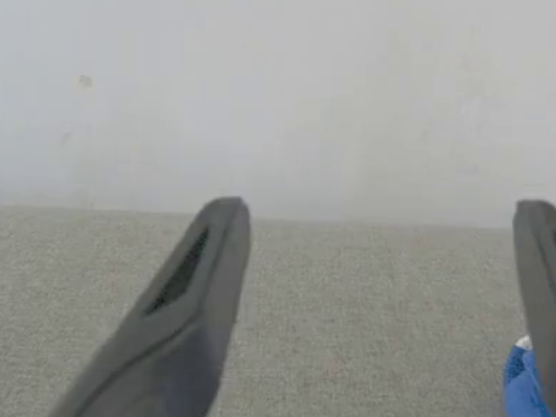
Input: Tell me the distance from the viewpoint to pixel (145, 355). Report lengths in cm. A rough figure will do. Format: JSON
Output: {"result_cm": 8}
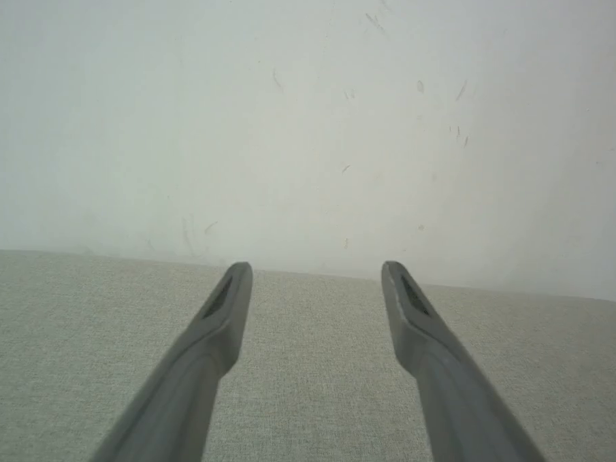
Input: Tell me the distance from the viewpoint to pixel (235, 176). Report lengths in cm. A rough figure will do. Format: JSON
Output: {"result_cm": 51}
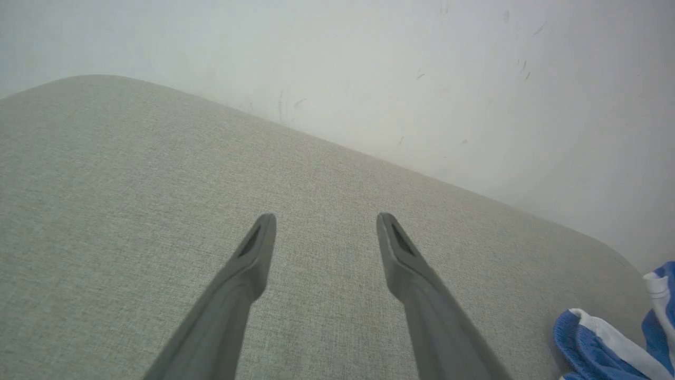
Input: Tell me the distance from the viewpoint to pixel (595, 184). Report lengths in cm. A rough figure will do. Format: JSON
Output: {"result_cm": 58}
